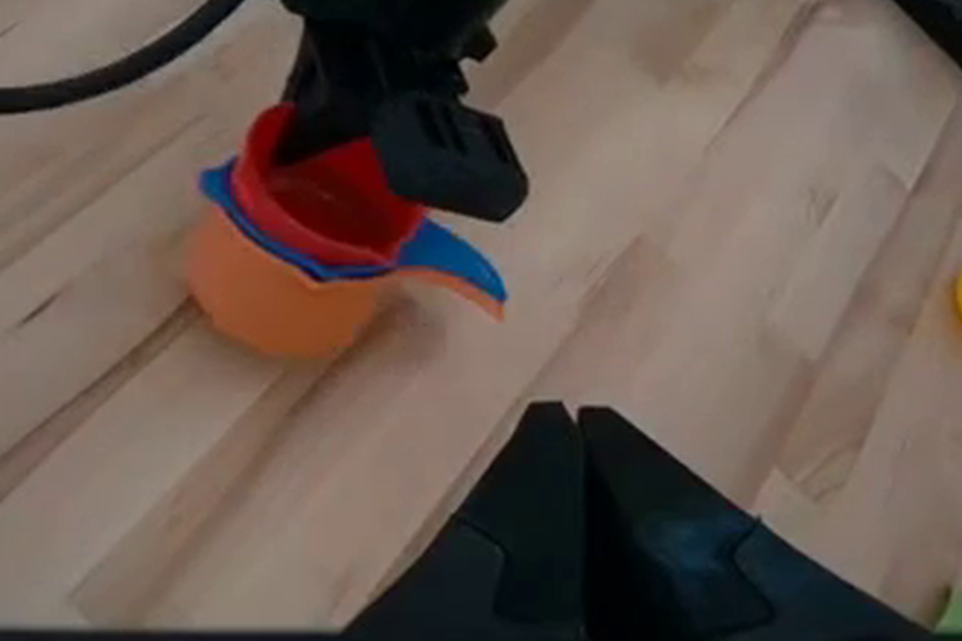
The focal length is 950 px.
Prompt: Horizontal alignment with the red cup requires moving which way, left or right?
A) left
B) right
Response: A

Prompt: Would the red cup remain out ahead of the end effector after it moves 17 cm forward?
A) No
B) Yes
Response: B

